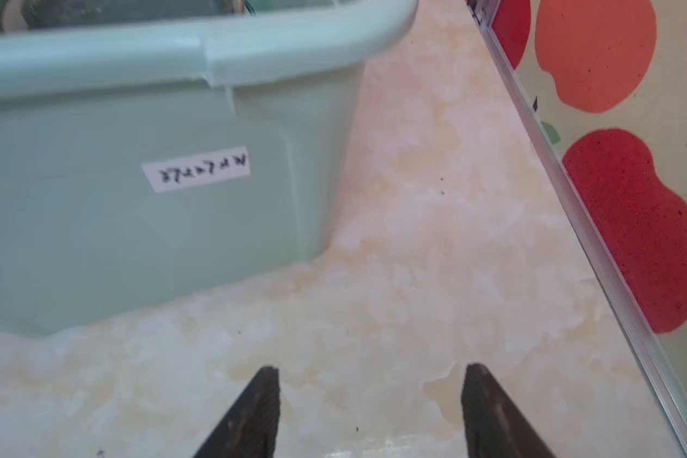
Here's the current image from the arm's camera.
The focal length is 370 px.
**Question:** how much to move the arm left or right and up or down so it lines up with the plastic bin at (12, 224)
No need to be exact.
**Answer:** To center the plastic bin on the tool axis, the gripper moves 0.13 meters left and 0.01 meters up.

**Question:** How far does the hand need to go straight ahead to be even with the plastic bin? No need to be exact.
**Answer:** Counting only the direction the gripper points, the plastic bin is ahead of the jaw tips by 0.05 meters.

